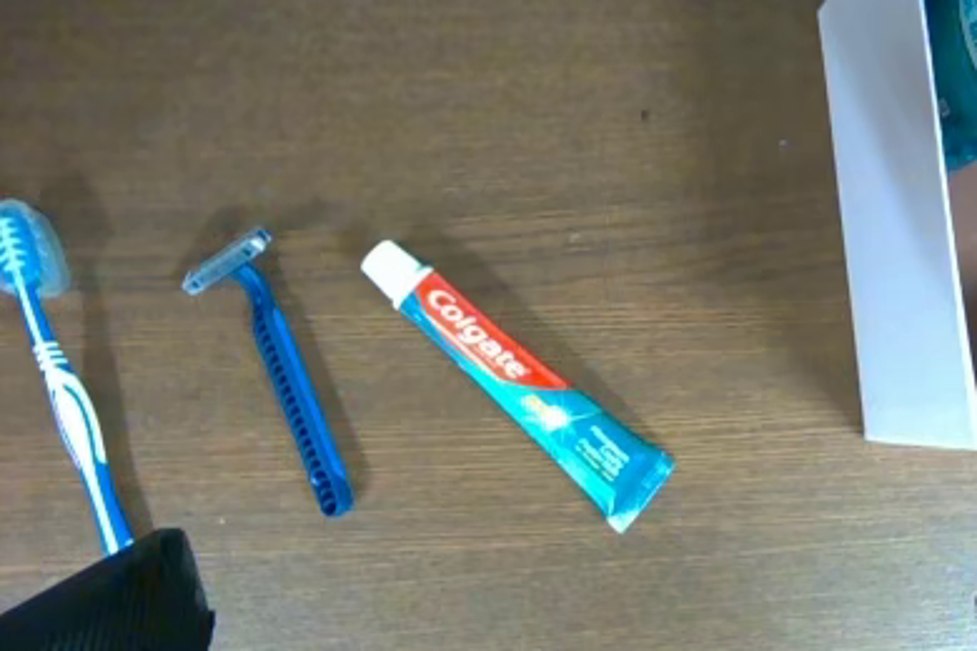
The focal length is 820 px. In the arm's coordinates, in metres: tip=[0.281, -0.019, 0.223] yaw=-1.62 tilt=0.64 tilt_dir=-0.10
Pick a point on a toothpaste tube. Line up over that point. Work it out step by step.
Toothpaste tube: pixel (609, 459)
Where the gripper would land: (575, 477)
Error right in the image ≈ 0.013 m
Error up in the image ≈ 0.007 m
Image right, in the arm's axes = (cos(yaw), sin(yaw)) = (cos(-1.62), sin(-1.62)) = (-0.049, -0.999)
Image up, in the arm's axes = (-sin(yaw), cos(yaw)) = (0.999, -0.049)
Move = error right × image right + error up × image up = 0.013 × (-0.049, -0.999) + 0.007 × (0.999, -0.049) = (0.006, -0.013) m
Target = tip + move = (0.281, -0.019) + (0.006, -0.013) = (0.287, -0.032) m
Distance to move = √(0.006² + (-0.013)²) = 0.014 m
Lined up to begin with (within 0.02 m)? 0.014 < 0.02, so yes
